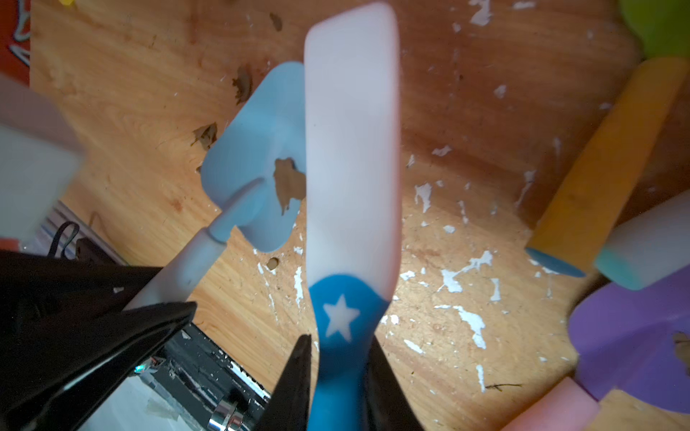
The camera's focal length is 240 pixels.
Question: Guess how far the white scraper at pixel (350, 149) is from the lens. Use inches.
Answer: 2.8 in

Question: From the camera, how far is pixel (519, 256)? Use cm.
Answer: 15.3 cm

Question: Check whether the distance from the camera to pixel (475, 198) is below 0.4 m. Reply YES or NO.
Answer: YES

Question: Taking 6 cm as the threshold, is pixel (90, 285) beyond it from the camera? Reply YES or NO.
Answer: YES

